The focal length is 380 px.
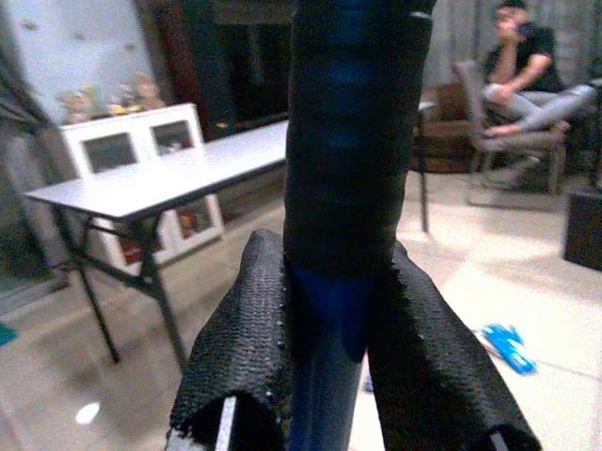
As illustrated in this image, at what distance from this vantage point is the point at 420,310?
0.227 ft

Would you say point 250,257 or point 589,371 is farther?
point 589,371

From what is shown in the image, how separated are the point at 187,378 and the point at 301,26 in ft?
0.20

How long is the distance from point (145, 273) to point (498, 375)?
102.2cm

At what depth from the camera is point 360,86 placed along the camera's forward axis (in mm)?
61

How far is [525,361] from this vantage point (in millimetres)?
1121

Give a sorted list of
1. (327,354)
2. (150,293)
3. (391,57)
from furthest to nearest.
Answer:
(150,293)
(327,354)
(391,57)

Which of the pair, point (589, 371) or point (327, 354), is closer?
point (327, 354)

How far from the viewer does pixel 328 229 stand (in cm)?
6.9

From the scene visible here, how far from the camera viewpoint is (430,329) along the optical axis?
0.07 meters

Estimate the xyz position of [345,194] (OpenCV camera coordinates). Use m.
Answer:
(0.008, -0.005, 0.066)

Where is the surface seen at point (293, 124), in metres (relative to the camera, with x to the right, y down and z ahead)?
(-0.001, -0.017, 0.068)

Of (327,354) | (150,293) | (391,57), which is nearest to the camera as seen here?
(391,57)

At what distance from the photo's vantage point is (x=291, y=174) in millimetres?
71

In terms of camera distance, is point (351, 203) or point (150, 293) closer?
point (351, 203)

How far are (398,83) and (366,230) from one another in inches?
1.01

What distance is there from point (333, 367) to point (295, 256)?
0.090 ft

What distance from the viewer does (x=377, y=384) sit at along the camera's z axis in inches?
2.87

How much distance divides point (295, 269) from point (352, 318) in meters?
0.01

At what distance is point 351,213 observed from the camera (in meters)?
0.07

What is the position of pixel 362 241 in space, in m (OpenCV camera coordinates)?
(0.011, 0.004, 0.070)

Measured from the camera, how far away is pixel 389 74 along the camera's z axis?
0.199 ft
